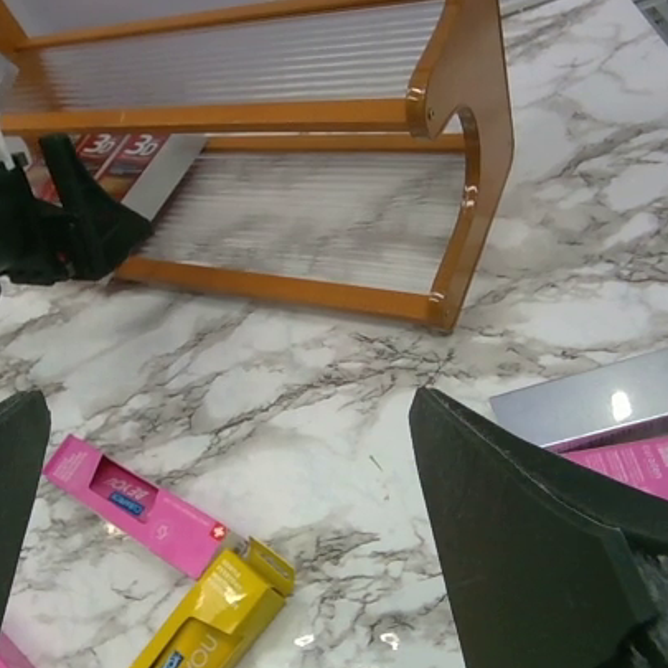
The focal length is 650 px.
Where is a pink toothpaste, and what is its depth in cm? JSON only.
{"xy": [183, 535], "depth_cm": 40.4}
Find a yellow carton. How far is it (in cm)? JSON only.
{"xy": [241, 589], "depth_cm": 36.7}
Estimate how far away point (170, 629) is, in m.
0.368
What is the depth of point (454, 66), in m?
0.377
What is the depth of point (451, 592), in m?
0.121
